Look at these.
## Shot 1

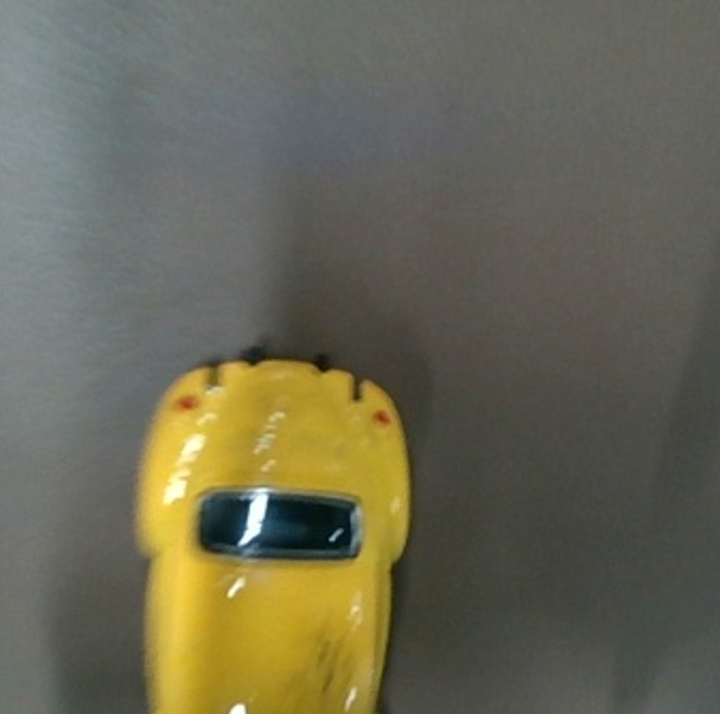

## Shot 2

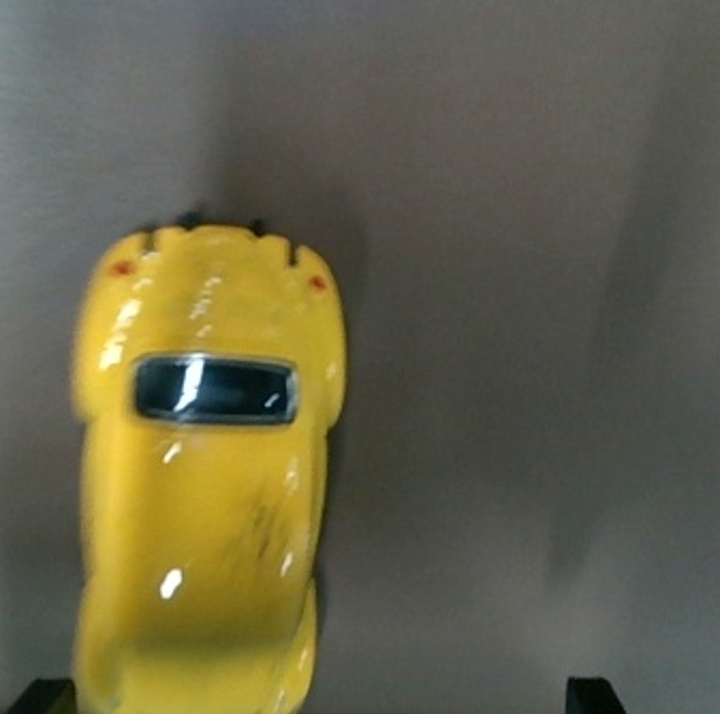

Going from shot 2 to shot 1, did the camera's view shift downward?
no

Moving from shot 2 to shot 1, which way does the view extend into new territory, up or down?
up

